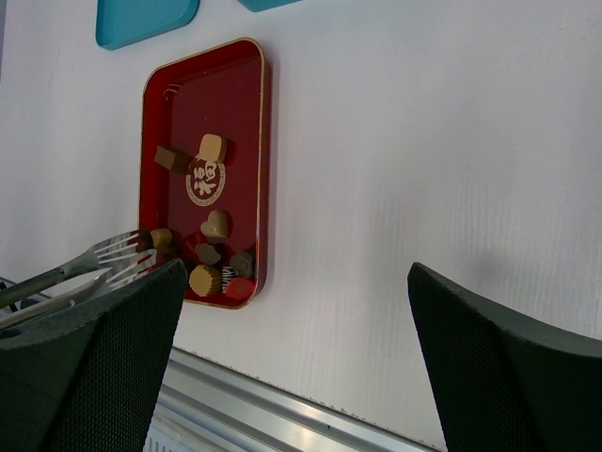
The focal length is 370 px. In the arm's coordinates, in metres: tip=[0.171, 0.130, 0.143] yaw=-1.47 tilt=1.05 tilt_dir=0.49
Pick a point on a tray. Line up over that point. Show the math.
Tray: pixel (213, 91)
Going straight down, the gripper lands at: (402, 261)
Offset right in the image ~ -0.188 m
Offset up in the image ~ 0.164 m
Image right, in the arm's axes = (cos(yaw), sin(yaw)) = (cos(-1.47), sin(-1.47)) = (0.101, -0.995)
Image up, in the arm's axes = (-sin(yaw), cos(yaw)) = (0.995, 0.101)
Move = offset right * image right + offset up * image up = -0.188 * (0.101, -0.995) + 0.164 * (0.995, 0.101) = (0.144, 0.204) m
Target = tip + move = (0.171, 0.130) + (0.144, 0.204) = (0.315, 0.334) m
Distance to move = sqrt(0.144**2 + 0.204**2) = 0.250 m
Lined up to begin with (within 0.02 m)? 0.250 >= 0.02, so no
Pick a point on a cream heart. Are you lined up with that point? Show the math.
Cream heart: pixel (216, 225)
Going straight down, the gripper lands at: (402, 261)
Offset right in the image ~ -0.170 m
Offset up in the image ~ 0.028 m
Image right, in the arm's axes = (cos(yaw), sin(yaw)) = (cos(-1.47), sin(-1.47)) = (0.101, -0.995)
Image up, in the arm's axes = (-sin(yaw), cos(yaw)) = (0.995, 0.101)
Move = offset right * image right + offset up * image up = -0.170 * (0.101, -0.995) + 0.028 * (0.995, 0.101) = (0.011, 0.172) m
Target = tip + move = (0.171, 0.130) + (0.011, 0.172) = (0.182, 0.302) m
Distance to move = sqrt(0.011**2 + 0.172**2) = 0.172 m
Lined up (within 0.02 m)? 0.172 >= 0.02, so no
